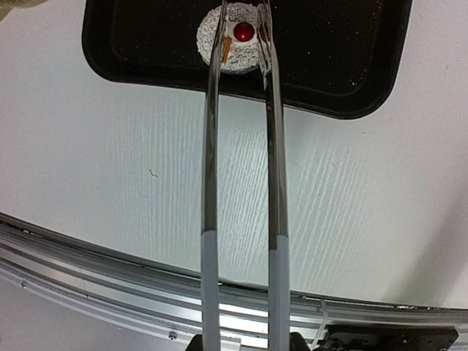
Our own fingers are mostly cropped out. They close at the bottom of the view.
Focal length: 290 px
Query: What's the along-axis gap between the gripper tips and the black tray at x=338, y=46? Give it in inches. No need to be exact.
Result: Close to 6in.
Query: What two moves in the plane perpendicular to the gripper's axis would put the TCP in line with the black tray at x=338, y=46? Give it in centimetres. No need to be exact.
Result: Aligning the claw with the black tray at x=338, y=46 in the tool frame takes 7cm right and 11cm up.
